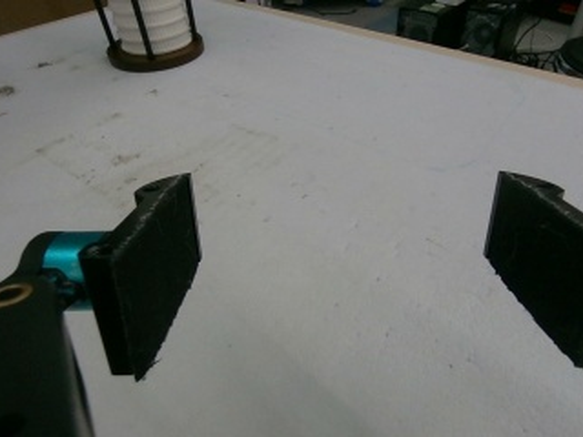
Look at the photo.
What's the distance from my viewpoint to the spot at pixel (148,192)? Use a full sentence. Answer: The spot at pixel (148,192) sits 9.8 cm from the camera.
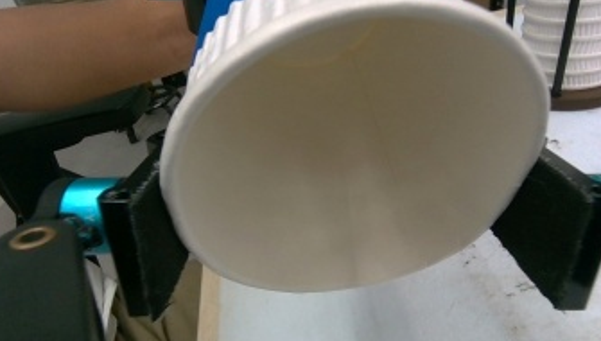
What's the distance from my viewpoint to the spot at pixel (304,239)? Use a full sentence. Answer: The spot at pixel (304,239) sits 10.4 cm from the camera.
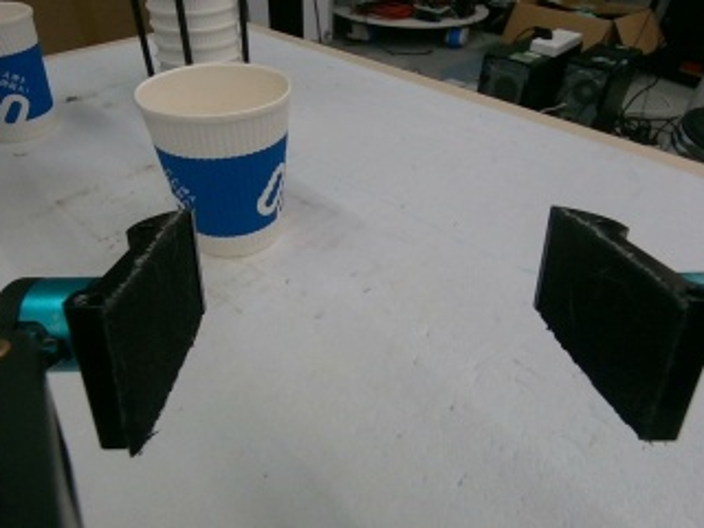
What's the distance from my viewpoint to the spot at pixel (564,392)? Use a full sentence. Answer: The spot at pixel (564,392) sits 21.9 cm from the camera.
